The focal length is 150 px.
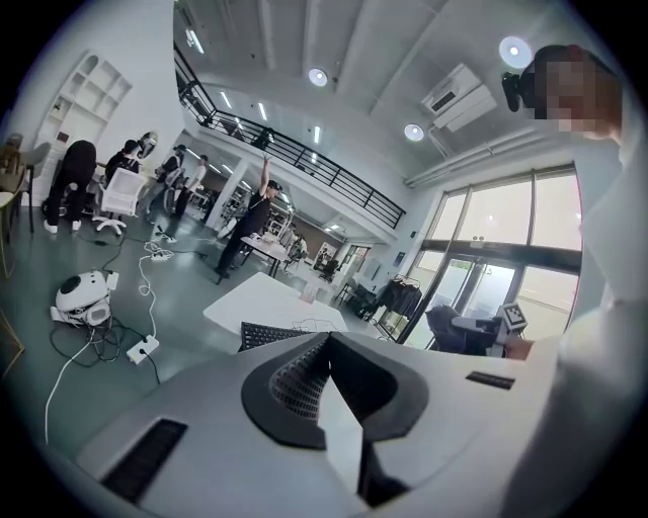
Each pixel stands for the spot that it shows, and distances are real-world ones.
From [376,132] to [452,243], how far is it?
445.1 centimetres

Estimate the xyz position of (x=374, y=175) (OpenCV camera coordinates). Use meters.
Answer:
(1.677, -2.846, 4.869)

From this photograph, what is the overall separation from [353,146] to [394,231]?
3.348 meters

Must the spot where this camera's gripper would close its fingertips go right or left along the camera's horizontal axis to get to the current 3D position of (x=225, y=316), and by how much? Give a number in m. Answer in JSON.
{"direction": "left", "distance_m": 0.372}

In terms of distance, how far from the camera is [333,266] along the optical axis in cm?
596.7

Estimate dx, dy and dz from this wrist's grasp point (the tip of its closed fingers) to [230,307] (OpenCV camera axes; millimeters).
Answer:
(-393, 151, 432)

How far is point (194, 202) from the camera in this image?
17.126ft

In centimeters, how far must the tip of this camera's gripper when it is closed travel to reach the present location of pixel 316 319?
83.4

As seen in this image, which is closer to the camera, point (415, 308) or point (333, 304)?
point (415, 308)

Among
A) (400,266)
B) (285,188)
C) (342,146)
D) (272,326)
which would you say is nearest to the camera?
(272,326)

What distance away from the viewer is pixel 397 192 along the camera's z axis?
500.3cm

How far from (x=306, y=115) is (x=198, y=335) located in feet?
24.414

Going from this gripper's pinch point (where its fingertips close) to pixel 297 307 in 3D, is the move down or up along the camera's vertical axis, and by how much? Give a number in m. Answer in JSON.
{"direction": "down", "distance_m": 0.256}

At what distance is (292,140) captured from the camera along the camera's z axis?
421.3 centimetres

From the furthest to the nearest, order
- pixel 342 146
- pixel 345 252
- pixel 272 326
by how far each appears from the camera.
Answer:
pixel 345 252, pixel 342 146, pixel 272 326

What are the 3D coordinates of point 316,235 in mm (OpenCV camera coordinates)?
(-424, -930, 6583)

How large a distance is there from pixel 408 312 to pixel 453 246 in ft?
5.965

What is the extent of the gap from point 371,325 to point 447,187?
4.657 m

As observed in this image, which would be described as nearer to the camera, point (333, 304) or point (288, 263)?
point (333, 304)

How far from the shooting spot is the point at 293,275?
4.615m

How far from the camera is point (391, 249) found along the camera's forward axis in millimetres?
4710

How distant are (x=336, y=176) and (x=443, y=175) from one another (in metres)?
3.320

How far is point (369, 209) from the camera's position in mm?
4886

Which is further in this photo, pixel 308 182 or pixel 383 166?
pixel 383 166

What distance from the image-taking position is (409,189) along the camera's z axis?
5050mm

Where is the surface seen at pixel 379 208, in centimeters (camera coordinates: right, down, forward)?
(180.1, -162.5, 492.8)

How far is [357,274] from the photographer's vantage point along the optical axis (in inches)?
196.44
